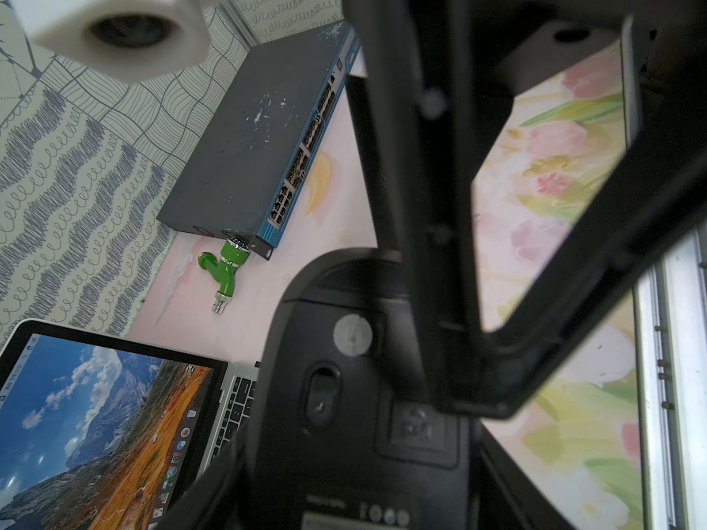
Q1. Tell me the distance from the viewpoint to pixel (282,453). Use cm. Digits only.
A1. 6.7

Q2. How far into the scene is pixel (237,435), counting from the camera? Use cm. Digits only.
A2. 8.3

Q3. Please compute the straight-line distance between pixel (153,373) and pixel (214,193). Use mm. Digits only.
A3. 291

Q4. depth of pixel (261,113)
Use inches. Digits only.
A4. 22.1

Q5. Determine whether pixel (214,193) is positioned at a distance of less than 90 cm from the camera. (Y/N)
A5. Y

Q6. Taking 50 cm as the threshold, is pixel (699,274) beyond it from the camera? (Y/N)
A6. N

